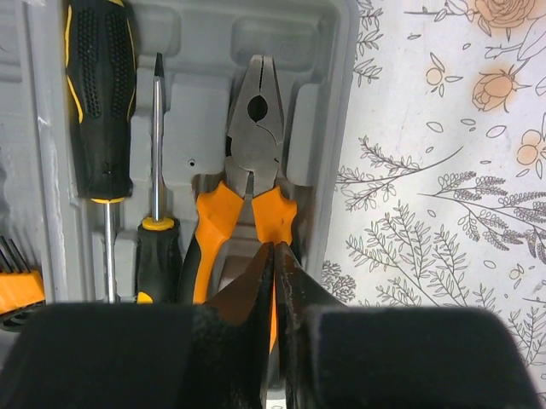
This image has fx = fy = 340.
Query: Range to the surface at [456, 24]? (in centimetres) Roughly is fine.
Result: 15
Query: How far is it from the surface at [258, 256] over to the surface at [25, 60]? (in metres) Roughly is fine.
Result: 0.13
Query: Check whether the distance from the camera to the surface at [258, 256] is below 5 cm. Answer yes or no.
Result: No.
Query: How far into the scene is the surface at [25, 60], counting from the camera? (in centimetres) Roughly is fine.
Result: 14
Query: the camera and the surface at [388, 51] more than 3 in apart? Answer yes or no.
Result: Yes.
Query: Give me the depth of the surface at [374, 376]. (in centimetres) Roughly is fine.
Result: 3
